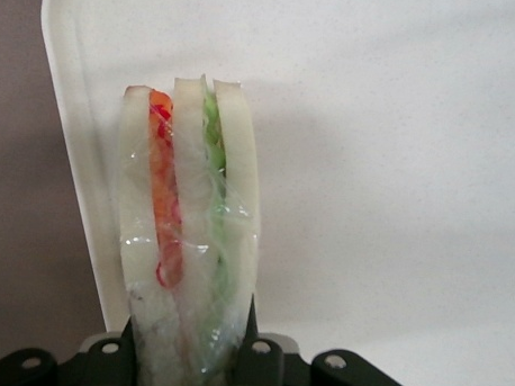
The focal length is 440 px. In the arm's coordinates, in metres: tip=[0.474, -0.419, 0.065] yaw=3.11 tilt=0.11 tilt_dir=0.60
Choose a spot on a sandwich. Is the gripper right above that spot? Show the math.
Sandwich: at (189, 235)
Where the gripper would land: (199, 313)
Offset right in the picture ≈ -0.002 m
Offset up in the picture ≈ 0.032 m
Picture right, in the arm's axes = (cos(yaw), sin(yaw)) = (cos(3.11), sin(3.11)) = (-1.000, 0.032)
Picture up, in the arm's axes = (-sin(yaw), cos(yaw)) = (-0.032, -1.000)
Move = offset right · picture right + offset up · picture up = -0.002 · (-1.000, 0.032) + 0.032 · (-0.032, -1.000) = (0.001, -0.032) m
New position = tip + move = (0.474, -0.419) + (0.001, -0.032) = (0.475, -0.451) m
Distance to move = √(0.001² + (-0.032)²) = 0.032 m
Lined up (within 0.02 m)? 0.032 ≥ 0.02, so no
